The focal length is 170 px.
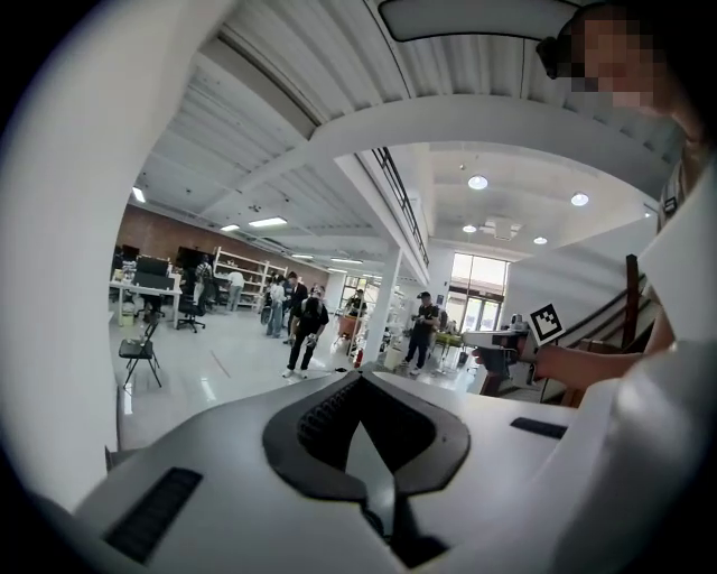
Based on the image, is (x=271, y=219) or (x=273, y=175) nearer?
(x=273, y=175)

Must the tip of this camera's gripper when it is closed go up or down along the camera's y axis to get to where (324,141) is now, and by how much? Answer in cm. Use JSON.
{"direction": "up", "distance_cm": 128.9}

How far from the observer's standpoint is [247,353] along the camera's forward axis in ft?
9.051

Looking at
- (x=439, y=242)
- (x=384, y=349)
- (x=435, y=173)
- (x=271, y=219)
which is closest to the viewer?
(x=271, y=219)

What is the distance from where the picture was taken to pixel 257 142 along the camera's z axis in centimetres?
141.7

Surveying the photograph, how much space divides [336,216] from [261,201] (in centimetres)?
156.2

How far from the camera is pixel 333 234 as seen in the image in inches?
147.66

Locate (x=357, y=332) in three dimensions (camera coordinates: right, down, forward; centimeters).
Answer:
(-2.5, 110.5, 421.0)

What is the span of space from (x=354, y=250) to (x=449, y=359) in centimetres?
441.9

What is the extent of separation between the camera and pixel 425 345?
3.514 m

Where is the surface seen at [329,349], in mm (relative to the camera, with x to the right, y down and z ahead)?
(-759, 1584, 4266)

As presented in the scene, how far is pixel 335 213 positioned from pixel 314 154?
1.821 meters

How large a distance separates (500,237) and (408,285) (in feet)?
14.674

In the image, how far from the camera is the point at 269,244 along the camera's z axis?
518.7cm

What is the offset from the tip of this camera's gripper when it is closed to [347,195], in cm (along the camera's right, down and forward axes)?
(-14.4, -120.0, 181.7)

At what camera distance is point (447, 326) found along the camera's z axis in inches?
185.26

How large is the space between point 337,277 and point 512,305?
5731mm

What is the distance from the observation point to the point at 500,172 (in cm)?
364.3

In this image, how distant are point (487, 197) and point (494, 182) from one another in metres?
0.864

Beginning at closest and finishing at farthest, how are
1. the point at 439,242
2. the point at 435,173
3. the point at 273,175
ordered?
the point at 273,175
the point at 435,173
the point at 439,242

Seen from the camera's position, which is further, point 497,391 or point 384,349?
point 384,349

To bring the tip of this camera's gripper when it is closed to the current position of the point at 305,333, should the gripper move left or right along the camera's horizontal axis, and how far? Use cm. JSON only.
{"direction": "left", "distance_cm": 85.9}

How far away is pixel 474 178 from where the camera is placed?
3.548m

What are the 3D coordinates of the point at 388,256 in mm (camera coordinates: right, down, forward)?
(612, -685, 3482)

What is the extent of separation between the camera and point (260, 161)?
1753mm

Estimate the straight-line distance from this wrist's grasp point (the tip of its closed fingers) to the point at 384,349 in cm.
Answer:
438.7

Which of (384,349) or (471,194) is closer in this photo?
(384,349)
